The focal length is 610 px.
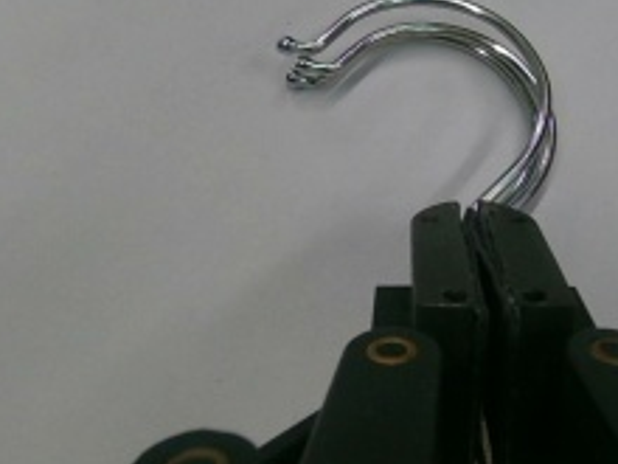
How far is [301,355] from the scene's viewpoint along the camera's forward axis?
0.360 feet

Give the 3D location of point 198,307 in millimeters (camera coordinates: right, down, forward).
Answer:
(-19, 14, 114)

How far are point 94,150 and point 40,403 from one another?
0.047 meters

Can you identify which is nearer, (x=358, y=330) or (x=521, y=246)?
(x=521, y=246)

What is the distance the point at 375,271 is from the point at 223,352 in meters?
0.030

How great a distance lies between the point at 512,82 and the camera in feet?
0.409

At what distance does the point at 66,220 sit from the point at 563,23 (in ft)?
0.364

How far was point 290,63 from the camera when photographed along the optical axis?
0.130 meters

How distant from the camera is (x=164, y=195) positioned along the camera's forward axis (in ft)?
0.399

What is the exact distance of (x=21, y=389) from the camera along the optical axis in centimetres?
11.1

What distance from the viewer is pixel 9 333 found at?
115 mm

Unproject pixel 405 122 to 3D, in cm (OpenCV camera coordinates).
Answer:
(2.0, -2.3, 12.3)

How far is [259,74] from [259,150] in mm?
18

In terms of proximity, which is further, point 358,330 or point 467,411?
point 358,330

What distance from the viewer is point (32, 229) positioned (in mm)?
121

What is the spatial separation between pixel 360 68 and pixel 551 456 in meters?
0.085

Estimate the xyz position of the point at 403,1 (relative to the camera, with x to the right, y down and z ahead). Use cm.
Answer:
(2.1, -5.1, 13.3)

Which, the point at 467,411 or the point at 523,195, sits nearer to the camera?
the point at 467,411

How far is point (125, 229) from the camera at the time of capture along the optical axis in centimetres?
12.0

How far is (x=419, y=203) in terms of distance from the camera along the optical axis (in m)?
0.117
